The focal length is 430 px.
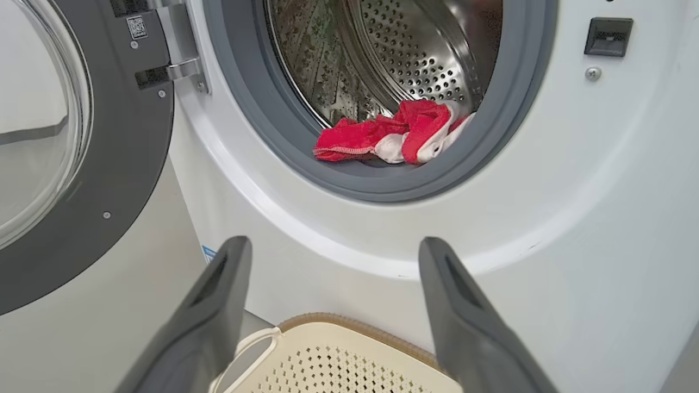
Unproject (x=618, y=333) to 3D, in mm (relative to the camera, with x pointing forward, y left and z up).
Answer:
(323, -197, -101)

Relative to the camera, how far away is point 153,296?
73.7 centimetres

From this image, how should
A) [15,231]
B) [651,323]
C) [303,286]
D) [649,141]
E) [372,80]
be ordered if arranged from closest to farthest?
[649,141] → [651,323] → [15,231] → [303,286] → [372,80]

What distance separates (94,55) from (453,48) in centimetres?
48.9

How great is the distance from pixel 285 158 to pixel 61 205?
23.2 centimetres

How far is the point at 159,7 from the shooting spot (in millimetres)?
410

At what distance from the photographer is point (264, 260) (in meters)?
0.558

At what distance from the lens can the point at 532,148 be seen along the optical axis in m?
0.309

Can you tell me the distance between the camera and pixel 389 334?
47.4 cm

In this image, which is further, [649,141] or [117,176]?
[117,176]

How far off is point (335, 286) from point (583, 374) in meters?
0.251

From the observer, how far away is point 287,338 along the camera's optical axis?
0.496 metres

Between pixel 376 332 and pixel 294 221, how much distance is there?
154 mm

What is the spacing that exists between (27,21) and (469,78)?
561mm

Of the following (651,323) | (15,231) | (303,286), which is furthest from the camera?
(303,286)

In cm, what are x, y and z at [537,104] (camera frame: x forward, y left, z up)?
(29.2, -12.7, 6.2)

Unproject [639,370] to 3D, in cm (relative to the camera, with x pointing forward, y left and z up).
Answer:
(32.8, -21.5, -12.9)

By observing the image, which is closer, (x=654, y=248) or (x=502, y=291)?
(x=654, y=248)

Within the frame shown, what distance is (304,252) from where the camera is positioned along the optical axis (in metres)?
0.496

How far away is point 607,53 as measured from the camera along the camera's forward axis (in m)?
0.253

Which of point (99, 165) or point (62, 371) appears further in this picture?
point (62, 371)

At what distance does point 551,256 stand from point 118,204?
0.421 metres

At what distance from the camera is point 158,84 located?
0.437 metres
